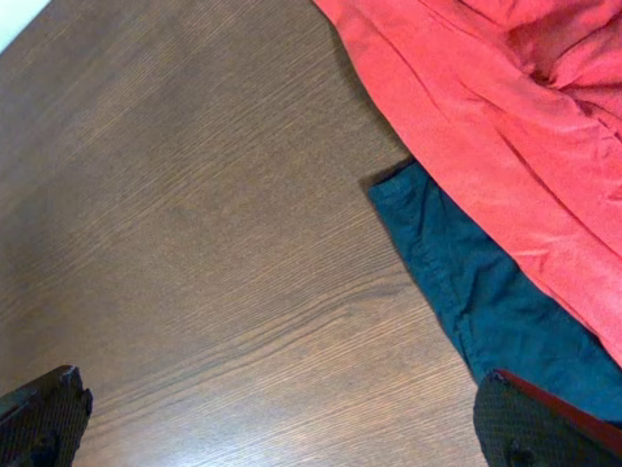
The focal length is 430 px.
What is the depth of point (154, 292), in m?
0.424
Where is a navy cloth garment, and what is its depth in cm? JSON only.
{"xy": [512, 332], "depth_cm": 31.3}
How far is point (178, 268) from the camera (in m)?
0.413
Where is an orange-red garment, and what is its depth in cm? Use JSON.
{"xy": [536, 93], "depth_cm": 27.2}
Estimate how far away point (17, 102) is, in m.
0.457
